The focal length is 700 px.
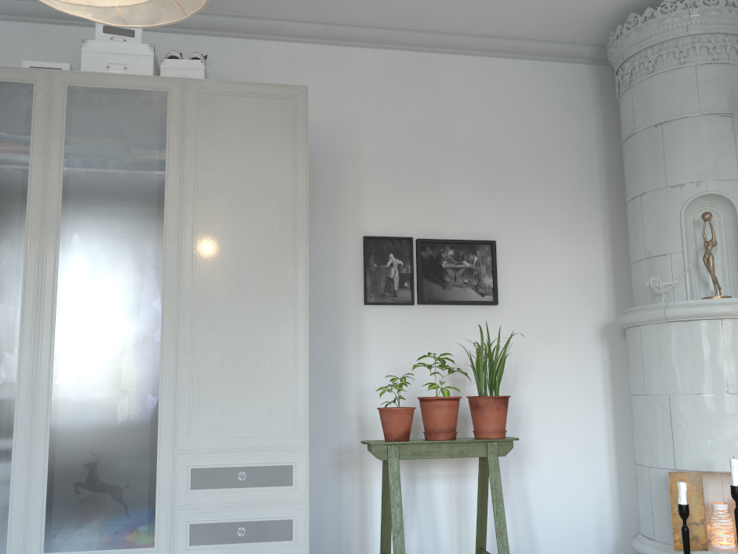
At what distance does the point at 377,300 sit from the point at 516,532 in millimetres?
1319

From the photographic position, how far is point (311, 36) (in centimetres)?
356

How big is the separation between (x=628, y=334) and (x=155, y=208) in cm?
374

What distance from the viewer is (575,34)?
369 centimetres

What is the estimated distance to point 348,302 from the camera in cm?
341

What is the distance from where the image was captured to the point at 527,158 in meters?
3.71

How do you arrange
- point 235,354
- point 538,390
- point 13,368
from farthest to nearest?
point 13,368 > point 538,390 > point 235,354

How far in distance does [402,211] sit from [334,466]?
1296 millimetres

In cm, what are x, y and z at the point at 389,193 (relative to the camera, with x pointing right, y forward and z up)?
(10, 354, 42)

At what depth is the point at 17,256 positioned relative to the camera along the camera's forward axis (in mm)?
5424

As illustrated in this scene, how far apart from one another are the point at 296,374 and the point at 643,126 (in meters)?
2.02

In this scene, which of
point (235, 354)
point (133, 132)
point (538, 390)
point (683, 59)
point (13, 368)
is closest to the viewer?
point (235, 354)

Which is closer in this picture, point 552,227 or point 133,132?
point 552,227

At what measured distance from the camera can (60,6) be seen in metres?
1.13

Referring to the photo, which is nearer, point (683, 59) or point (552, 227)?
point (683, 59)

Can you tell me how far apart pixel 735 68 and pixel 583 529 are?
2285 millimetres

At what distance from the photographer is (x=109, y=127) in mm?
5533

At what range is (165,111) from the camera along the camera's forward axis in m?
6.03

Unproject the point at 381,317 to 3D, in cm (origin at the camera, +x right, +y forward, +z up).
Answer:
(6, 343, -20)

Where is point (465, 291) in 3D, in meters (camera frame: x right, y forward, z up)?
(0.49, 3.51, -0.07)

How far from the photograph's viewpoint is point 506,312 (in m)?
3.55

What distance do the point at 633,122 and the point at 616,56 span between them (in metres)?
0.40

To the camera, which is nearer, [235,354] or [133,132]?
[235,354]
